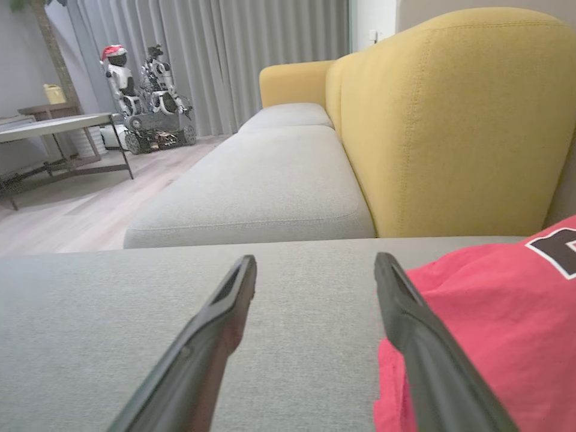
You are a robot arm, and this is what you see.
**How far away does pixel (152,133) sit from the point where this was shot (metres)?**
3.259 metres.

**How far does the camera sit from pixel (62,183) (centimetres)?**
244.9 centimetres.

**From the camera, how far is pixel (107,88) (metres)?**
3.589 metres.

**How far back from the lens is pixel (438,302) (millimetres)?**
198 millimetres.

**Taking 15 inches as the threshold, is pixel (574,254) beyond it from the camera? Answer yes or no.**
No.

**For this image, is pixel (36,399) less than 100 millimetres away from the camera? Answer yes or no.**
No.

